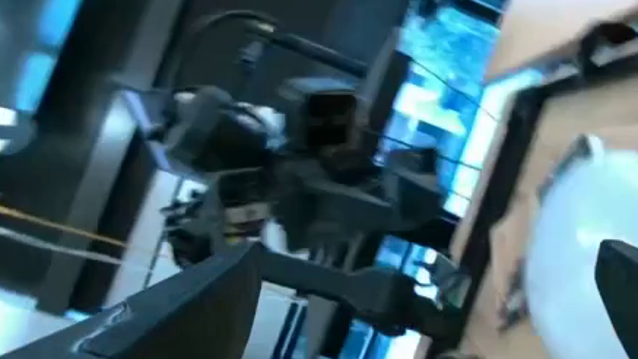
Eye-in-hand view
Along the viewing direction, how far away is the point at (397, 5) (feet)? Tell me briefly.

10.6 feet from the camera.

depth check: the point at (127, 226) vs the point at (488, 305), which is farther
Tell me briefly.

Probably the point at (127, 226).

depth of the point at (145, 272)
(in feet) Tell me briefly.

Somewhere near 10.8 feet.

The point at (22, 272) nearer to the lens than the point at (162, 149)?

no

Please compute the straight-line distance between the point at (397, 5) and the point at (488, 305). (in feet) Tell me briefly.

approx 9.7 feet

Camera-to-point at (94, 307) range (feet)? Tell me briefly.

Maybe 10.9 feet.

